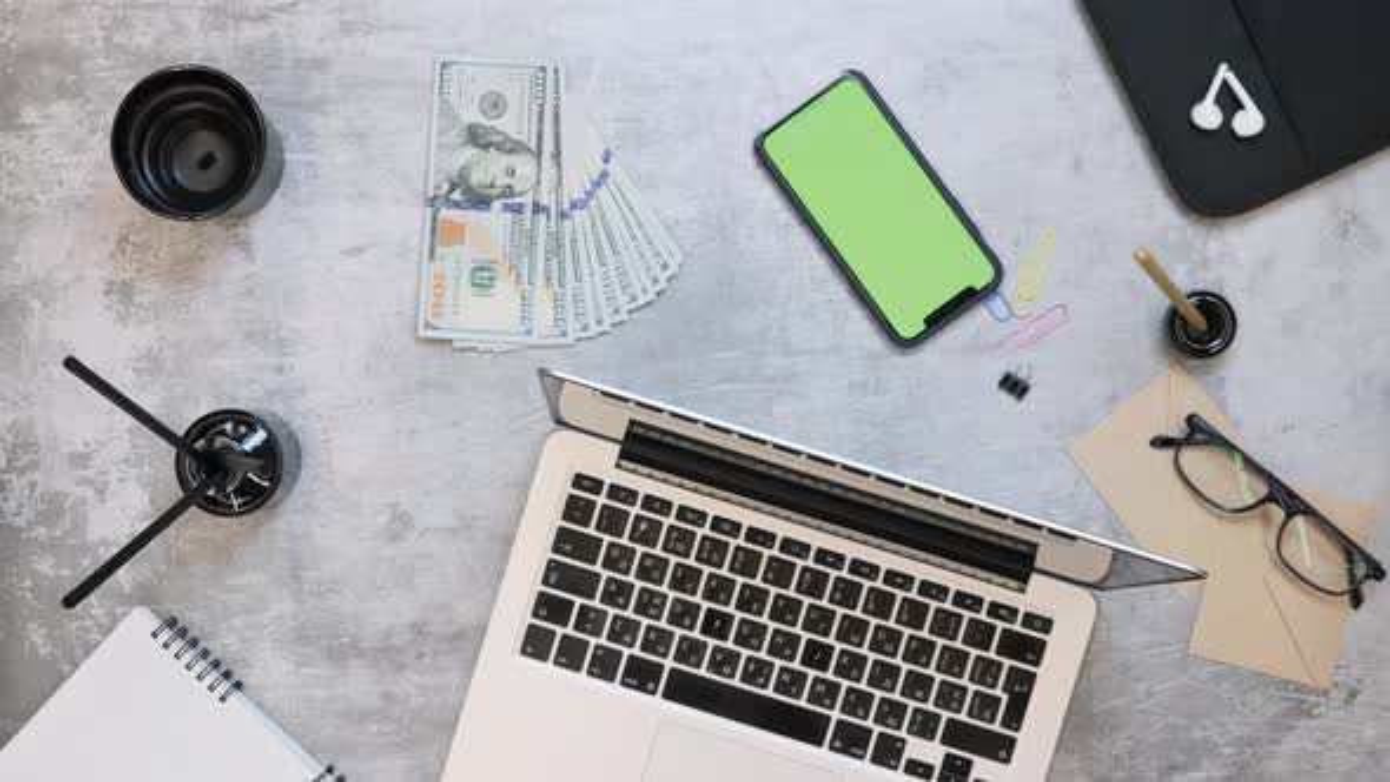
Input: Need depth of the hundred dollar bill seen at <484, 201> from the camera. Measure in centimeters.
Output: 112.8 cm
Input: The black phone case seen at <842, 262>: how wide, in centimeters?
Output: 7.2 cm
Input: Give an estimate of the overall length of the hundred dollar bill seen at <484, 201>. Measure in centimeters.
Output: 15.2 cm
